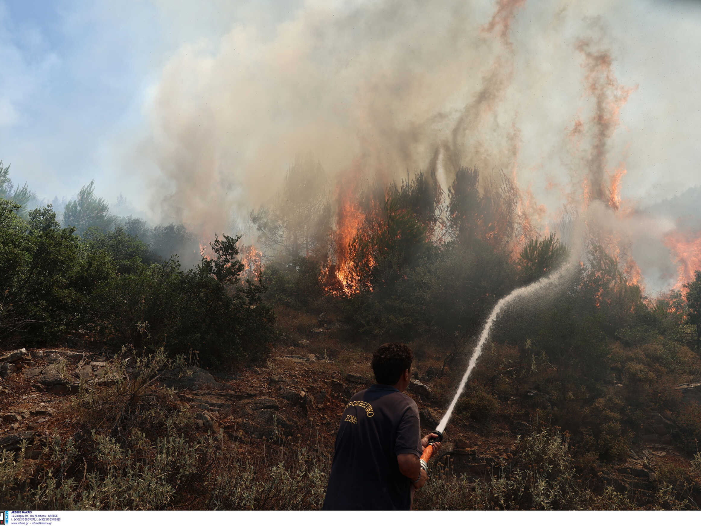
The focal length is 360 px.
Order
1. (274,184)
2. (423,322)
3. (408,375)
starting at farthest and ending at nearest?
(274,184), (423,322), (408,375)

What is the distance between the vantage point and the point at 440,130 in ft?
57.4

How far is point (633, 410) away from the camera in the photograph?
9623 mm

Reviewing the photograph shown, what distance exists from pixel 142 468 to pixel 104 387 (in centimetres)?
163

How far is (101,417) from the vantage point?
514 centimetres

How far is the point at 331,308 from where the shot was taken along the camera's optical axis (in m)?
13.8

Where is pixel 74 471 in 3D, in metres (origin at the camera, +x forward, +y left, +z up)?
(4.36, 3.39, -2.56)

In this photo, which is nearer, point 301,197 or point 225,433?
point 225,433

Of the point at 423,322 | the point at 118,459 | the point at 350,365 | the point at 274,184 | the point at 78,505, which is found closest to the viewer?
the point at 78,505

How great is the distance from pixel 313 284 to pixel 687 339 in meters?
13.8

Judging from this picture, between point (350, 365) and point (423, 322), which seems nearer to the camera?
point (350, 365)

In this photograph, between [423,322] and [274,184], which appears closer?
[423,322]

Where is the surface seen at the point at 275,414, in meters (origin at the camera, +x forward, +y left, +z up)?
(6.59, 1.38, -2.79)

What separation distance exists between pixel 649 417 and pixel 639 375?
4.78 feet

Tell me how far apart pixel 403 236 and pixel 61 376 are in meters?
13.1

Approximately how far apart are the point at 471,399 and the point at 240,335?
19.6ft

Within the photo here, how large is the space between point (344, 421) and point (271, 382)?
6.19 meters

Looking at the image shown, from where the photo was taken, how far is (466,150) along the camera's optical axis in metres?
17.6

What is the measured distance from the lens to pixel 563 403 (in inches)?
379

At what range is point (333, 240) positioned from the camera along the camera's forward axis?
17.1 metres

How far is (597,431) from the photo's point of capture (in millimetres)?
8823

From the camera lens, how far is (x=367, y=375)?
9.59 m

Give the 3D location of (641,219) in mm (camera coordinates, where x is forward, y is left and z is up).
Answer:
(18648, -14975, 2233)
